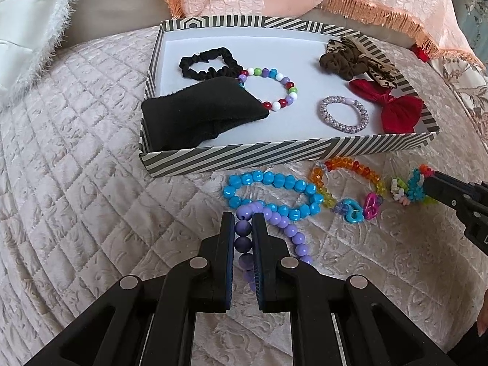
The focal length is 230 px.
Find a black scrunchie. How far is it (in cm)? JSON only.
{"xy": [232, 70], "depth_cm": 23.6}
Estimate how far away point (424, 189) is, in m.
0.16
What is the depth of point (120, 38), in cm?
31.6
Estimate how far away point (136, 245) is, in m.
0.15
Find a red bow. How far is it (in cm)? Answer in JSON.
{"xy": [401, 113], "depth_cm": 22.1}
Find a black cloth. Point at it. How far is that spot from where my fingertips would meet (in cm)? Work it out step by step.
Where the fingertips would meet: at (240, 225), depth ≈ 13.1 cm
Black cloth: at (186, 118), depth ≈ 15.7 cm
Ahead = object depth − fingertip depth = 15.7 − 13.1 = 2.6 cm
Right of the fingertips ≈ -3.9 cm
Down from the fingertips ≈ -7.0 cm
Total distance = √(ahead² + right² + down²) = √(2.6² + (-3.9)² + (-7.0)²) = 8.4 cm
